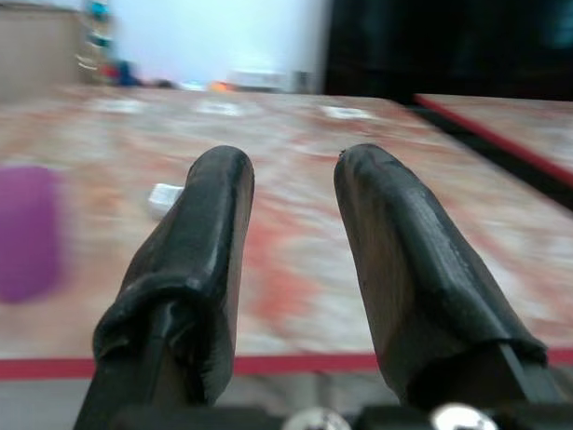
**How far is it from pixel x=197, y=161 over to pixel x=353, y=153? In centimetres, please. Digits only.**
3.9

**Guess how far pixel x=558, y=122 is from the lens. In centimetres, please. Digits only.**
93.5

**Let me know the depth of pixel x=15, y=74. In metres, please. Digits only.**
0.890

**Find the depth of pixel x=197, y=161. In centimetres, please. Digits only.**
8.7

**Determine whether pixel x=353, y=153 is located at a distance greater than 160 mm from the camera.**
No.

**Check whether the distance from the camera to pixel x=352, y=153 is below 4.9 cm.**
No.

